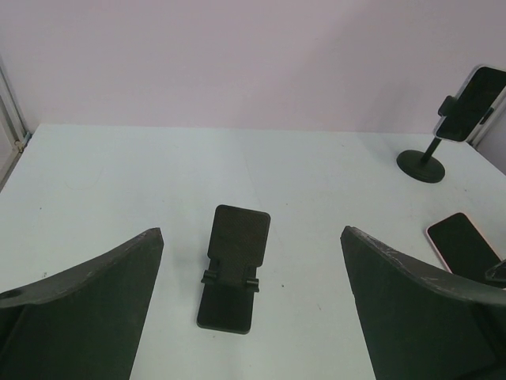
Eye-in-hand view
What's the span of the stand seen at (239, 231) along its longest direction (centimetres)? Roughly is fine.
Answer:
Around 16 cm, longest side.
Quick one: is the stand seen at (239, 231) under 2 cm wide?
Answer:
no
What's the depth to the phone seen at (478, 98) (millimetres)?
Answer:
Maybe 579 mm.
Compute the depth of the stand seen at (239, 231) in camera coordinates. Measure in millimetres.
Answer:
The stand seen at (239, 231) sits about 383 mm away.
